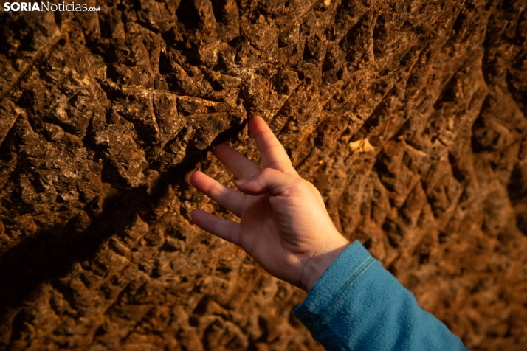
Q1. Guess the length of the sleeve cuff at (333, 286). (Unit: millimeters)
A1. It comes to about 100 mm.

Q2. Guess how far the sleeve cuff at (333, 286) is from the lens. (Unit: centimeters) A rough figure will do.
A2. Estimated at 65 cm.

